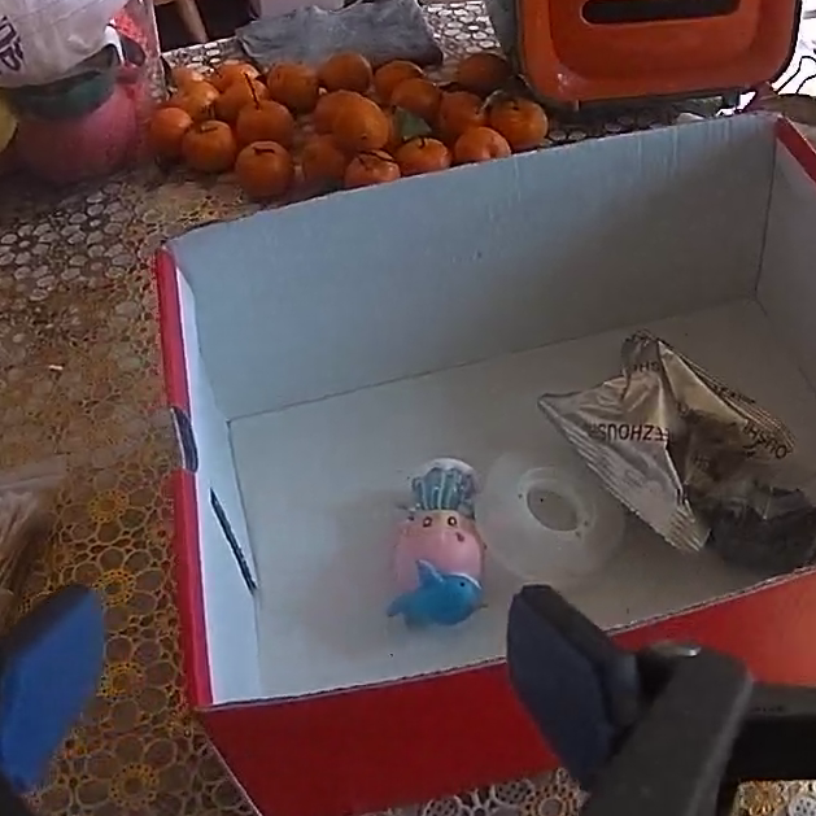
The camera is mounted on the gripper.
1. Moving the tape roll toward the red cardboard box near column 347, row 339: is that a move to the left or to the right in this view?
Left.
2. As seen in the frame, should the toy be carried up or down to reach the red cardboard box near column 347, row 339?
Up.
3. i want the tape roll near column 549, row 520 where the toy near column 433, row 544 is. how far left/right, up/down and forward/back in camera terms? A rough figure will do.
50mm to the left, 5mm down, 22mm back.
